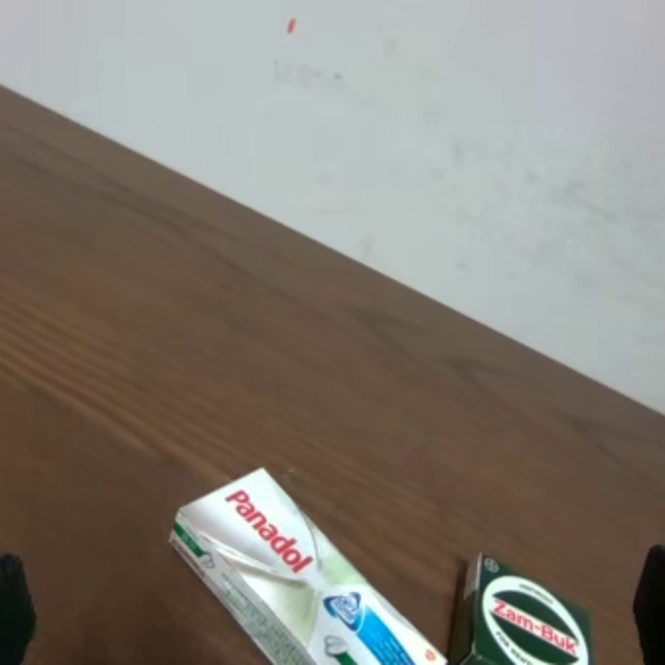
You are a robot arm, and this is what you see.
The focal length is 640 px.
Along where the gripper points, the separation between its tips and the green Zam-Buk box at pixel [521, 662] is 122 mm.
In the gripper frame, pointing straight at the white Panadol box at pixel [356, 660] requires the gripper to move down.
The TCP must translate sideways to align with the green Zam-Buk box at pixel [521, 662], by 90 mm to the right.
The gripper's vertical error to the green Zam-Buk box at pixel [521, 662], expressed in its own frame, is 172 mm down.
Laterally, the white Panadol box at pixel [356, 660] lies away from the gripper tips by 15 mm to the right.
